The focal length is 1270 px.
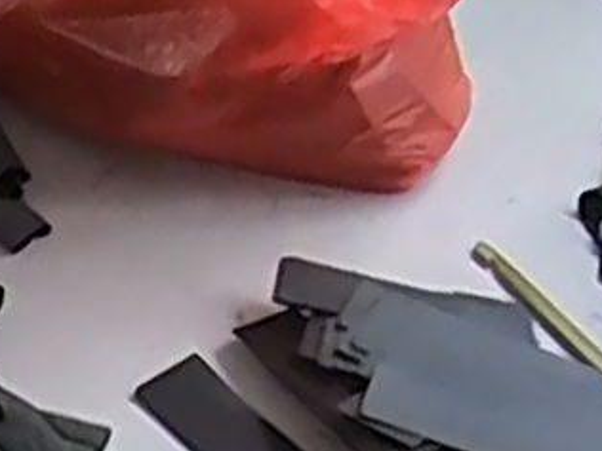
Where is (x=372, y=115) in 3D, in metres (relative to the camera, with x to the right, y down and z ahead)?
(0.048, -0.074, 0.850)

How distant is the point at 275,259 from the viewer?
0.797 meters

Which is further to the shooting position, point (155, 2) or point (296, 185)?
point (296, 185)

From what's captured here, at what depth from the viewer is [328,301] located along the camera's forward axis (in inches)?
29.28

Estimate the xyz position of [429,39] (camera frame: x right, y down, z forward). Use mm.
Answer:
(88, -128, 874)

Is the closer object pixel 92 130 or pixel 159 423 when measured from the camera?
pixel 159 423

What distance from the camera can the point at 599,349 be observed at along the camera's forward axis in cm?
79.2

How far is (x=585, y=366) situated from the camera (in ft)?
2.506

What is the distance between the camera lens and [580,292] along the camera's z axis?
835 mm

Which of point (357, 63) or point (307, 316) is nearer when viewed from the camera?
point (307, 316)

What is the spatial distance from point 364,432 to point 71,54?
31.2 centimetres

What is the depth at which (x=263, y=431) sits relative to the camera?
69.5 centimetres

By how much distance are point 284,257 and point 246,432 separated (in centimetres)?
12.6

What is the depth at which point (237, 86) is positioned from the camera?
2.464 ft

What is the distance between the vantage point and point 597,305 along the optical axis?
827 millimetres

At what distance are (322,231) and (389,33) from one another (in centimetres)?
13.6

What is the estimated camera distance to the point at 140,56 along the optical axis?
0.778 metres

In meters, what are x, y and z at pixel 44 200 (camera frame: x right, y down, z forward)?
(-0.174, -0.017, 0.855)

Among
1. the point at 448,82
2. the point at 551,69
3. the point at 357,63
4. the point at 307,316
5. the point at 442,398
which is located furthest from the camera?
the point at 551,69

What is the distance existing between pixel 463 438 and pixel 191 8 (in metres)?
0.295

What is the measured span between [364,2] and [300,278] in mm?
173

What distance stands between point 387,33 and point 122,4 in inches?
6.87

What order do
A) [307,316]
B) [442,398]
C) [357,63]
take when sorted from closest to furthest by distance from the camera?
[442,398], [307,316], [357,63]
